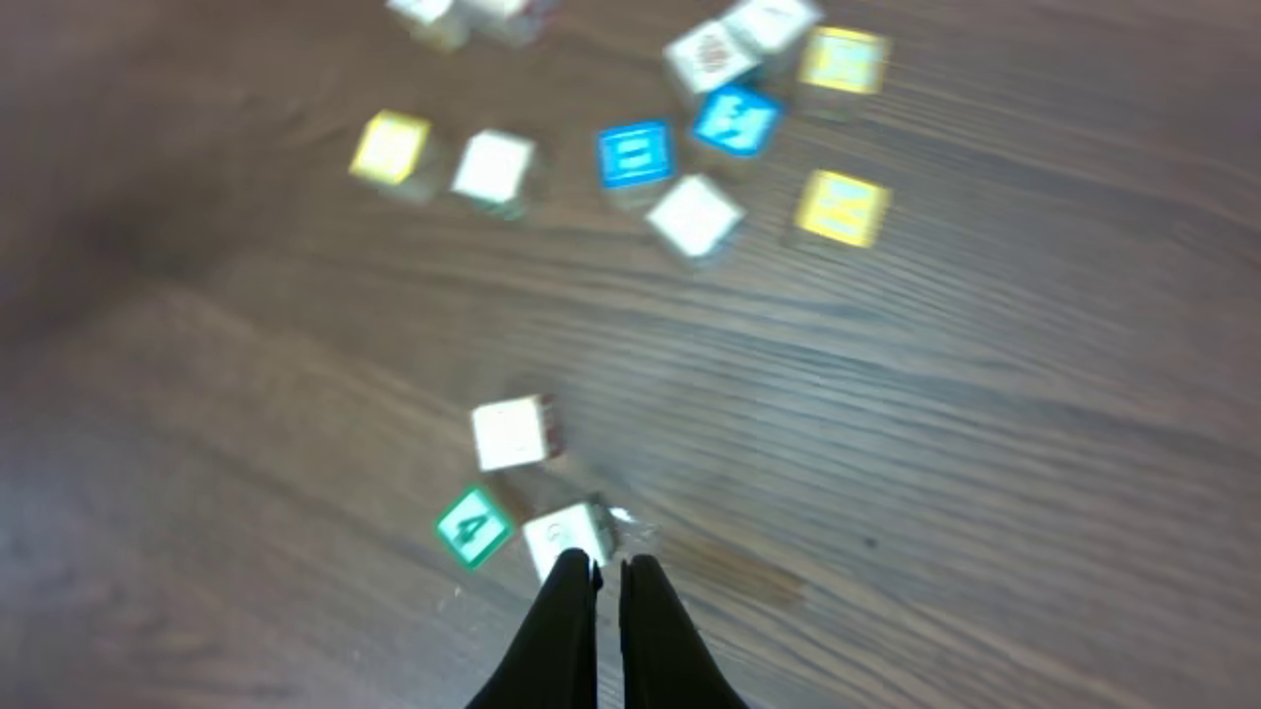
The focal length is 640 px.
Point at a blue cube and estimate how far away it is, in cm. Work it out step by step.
Position in the image: (737, 119)
Edge pixels: (702, 108), (768, 135)
Apparent span = sqrt((768 - 702)^2 + (135 - 108)^2) = 71 px
Actual span: about 3.4 cm
Distance from the camera = focal length * actual span / apparent span = 640 * 3.4 / 71 = 30.6 cm
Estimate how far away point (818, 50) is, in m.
0.298
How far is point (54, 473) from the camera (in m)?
0.361
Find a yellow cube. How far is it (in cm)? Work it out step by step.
Position in the image: (842, 199)
Edge pixels: (803, 199), (879, 221)
Apparent span = sqrt((879 - 803)^2 + (221 - 199)^2) = 79 px
Actual span: about 3.4 cm
Distance from the camera = focal length * actual span / apparent span = 640 * 3.4 / 79 = 27.5 cm
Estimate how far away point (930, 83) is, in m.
0.319
